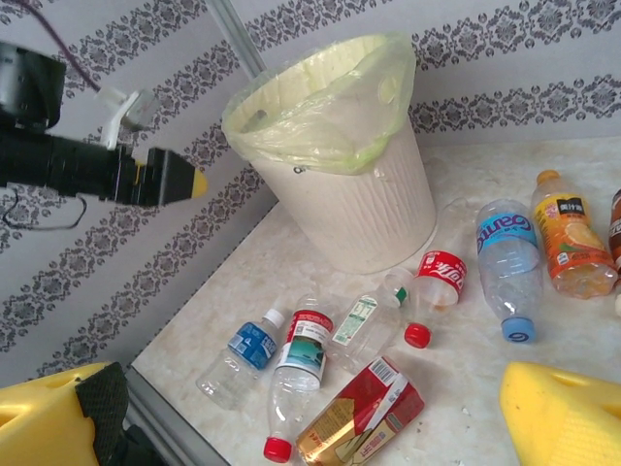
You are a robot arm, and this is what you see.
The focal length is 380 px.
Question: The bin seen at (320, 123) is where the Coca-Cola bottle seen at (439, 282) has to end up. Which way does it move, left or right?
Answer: Left

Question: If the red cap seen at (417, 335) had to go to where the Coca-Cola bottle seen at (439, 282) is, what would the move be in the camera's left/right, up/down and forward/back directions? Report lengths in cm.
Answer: 3.5 cm to the right, 6.1 cm up and 2.9 cm forward

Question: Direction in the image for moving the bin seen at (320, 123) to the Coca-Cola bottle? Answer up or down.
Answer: Down

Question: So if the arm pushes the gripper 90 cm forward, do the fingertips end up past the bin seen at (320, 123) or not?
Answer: Yes

